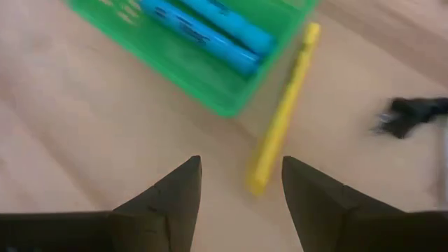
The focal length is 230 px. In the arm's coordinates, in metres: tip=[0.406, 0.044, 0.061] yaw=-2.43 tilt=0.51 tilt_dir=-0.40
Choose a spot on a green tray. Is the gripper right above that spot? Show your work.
Green tray: at (208, 80)
Where the gripper would land: (256, 159)
Error right in the picture ≈ -0.039 m
Error up in the picture ≈ 0.067 m
Picture right, in the arm's axes = (cos(yaw), sin(yaw)) = (cos(-2.43), sin(-2.43)) = (-0.757, -0.653)
Picture up, in the arm's axes = (-sin(yaw), cos(yaw)) = (0.653, -0.757)
Move = error right × picture right + error up × picture up = -0.039 × (-0.757, -0.653) + 0.067 × (0.653, -0.757) = (0.073, -0.025) m
New position = tip + move = (0.406, 0.044) + (0.073, -0.025) = (0.479, 0.019) m
Distance to move = √(0.073² + (-0.025)²) = 0.077 m
Lined up (within 0.02 m)? 0.077 ≥ 0.02, so no
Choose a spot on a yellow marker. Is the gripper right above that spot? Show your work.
Yellow marker: at (269, 146)
Where the gripper would land: (256, 159)
Error right in the picture ≈ 0.011 m
Error up in the picture ≈ 0.011 m
Picture right, in the arm's axes = (cos(yaw), sin(yaw)) = (cos(-2.43), sin(-2.43)) = (-0.757, -0.653)
Picture up, in the arm's axes = (-sin(yaw), cos(yaw)) = (0.653, -0.757)
Move = error right × picture right + error up × picture up = 0.011 × (-0.757, -0.653) + 0.011 × (0.653, -0.757) = (-0.001, -0.016) m
New position = tip + move = (0.406, 0.044) + (-0.001, -0.016) = (0.405, 0.028) m
Distance to move = √((-0.001)² + (-0.016)²) = 0.016 m
Lined up (within 0.02 m)? 0.016 < 0.02, so yes
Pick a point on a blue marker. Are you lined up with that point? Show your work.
Blue marker: at (194, 31)
Where the gripper would land: (256, 159)
Error right in the picture ≈ -0.044 m
Error up in the picture ≈ 0.100 m
Picture right, in the arm's axes = (cos(yaw), sin(yaw)) = (cos(-2.43), sin(-2.43)) = (-0.757, -0.653)
Picture up, in the arm's axes = (-sin(yaw), cos(yaw)) = (0.653, -0.757)
Move = error right × picture right + error up × picture up = -0.044 × (-0.757, -0.653) + 0.100 × (0.653, -0.757) = (0.099, -0.047) m
New position = tip + move = (0.406, 0.044) + (0.099, -0.047) = (0.505, -0.003) m
Distance to move = √(0.099² + (-0.047)²) = 0.110 m
Lined up (within 0.02 m)? 0.110 ≥ 0.02, so no
